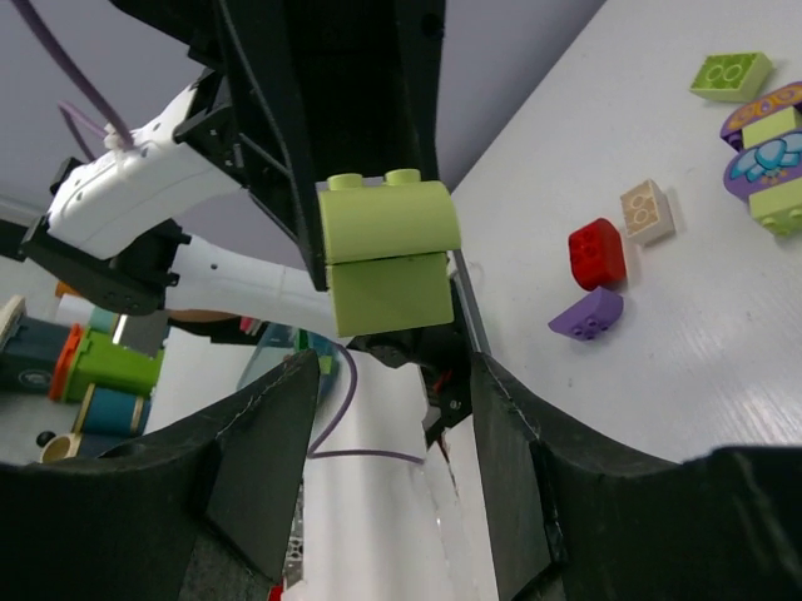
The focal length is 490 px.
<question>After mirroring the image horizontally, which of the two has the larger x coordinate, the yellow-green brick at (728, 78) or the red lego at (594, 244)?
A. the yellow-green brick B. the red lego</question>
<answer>B.</answer>
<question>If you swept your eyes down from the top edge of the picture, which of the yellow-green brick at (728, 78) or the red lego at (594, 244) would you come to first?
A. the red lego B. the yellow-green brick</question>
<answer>B.</answer>
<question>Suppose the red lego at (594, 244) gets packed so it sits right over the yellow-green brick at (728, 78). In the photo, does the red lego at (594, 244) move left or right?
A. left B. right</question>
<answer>B.</answer>
